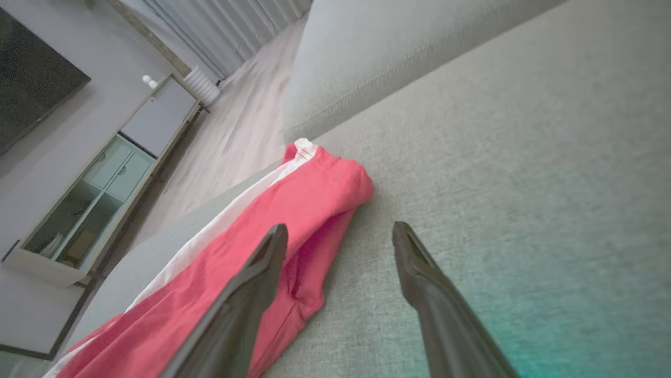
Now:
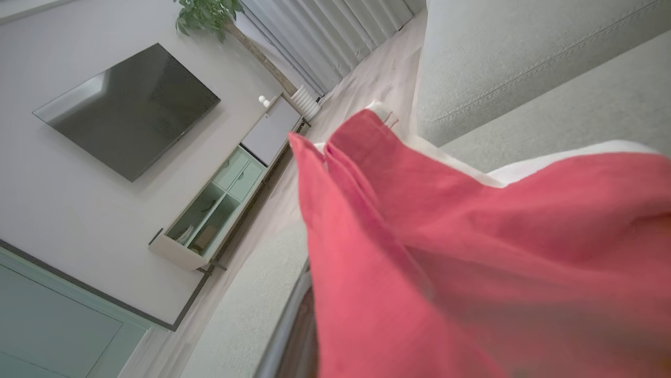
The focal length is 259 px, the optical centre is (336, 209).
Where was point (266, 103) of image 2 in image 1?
[152, 84]
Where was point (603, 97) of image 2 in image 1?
[367, 132]
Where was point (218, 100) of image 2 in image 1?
[87, 78]
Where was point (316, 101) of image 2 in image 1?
[216, 84]
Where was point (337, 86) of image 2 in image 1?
[239, 70]
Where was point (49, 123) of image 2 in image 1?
out of view
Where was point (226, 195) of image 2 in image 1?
[104, 194]
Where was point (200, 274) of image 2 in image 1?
[79, 289]
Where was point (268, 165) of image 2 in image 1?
[158, 156]
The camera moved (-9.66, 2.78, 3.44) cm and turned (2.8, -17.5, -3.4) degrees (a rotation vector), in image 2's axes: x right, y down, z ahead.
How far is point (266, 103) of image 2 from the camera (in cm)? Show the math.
Same point in image 1: (152, 84)
Lens distortion: small
With the camera's turn undone = (152, 84) rotated by (-2.8, 17.5, 3.4) degrees = (261, 108)
Parallax in x = 261 - 266 = -5 px, too small to triangulate
Depth by eye ≈ 293.1 cm
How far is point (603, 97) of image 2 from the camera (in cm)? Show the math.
Same point in image 1: (367, 132)
Lens distortion: too large to triangulate
Depth by eye ≈ 18.1 cm
